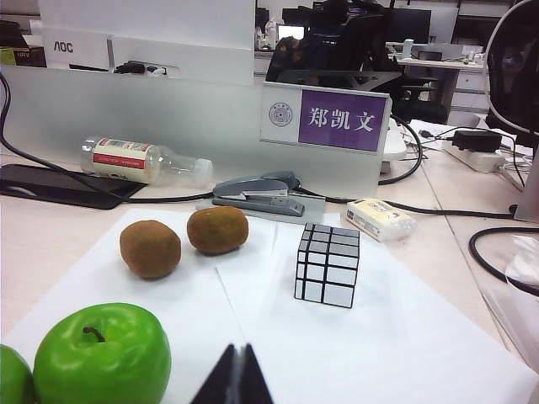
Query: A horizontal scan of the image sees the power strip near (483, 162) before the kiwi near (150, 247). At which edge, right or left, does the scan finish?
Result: left
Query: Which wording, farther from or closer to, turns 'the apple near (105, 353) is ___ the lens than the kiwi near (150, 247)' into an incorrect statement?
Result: farther from
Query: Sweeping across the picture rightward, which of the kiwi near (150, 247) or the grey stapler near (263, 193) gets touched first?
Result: the kiwi
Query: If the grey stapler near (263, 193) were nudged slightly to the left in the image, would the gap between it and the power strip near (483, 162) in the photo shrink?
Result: no
